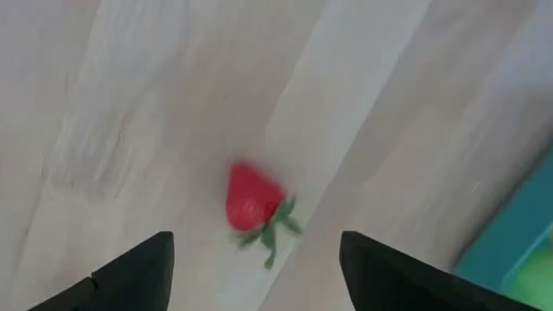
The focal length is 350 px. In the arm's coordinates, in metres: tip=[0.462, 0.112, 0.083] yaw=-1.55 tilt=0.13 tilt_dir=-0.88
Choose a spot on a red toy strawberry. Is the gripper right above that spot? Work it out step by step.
Red toy strawberry: at (254, 200)
Spot straight below the gripper: (238, 197)
Gap right in the image ≈ 0.008 m
Gap up in the image ≈ 0.000 m
Image right, in the arm's axes = (cos(yaw), sin(yaw)) = (cos(-1.55), sin(-1.55)) = (0.021, -1.000)
Image up, in the arm's axes = (-sin(yaw), cos(yaw)) = (1.000, 0.021)
Move = gap right * image right + gap up * image up = 0.008 * (0.021, -1.000) + 0.000 * (1.000, 0.021) = (0.000, -0.008) m
New position = tip + move = (0.462, 0.112) + (0.000, -0.008) = (0.462, 0.104) m
Length of the move = sqrt(0.000^2 + (-0.008)^2) = 0.008 m
Lined up (within 0.02 m)? 0.008 < 0.02, so yes
